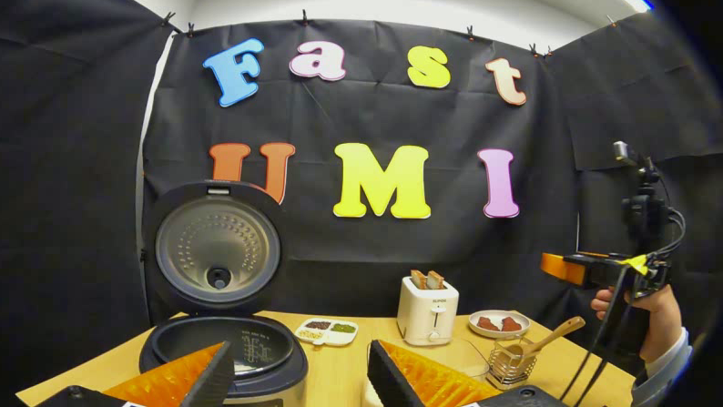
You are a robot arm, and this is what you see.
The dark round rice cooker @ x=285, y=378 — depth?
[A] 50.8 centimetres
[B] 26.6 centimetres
B
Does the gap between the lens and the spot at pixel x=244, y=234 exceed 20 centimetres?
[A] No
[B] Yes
B
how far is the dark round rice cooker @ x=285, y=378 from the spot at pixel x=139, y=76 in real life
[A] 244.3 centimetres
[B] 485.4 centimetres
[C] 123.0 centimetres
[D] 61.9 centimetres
C
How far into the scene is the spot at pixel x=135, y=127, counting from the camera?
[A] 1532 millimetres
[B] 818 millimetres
B
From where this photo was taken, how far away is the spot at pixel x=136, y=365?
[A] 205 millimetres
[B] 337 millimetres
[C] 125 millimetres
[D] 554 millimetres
B
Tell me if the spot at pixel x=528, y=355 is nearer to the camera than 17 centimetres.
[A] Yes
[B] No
B
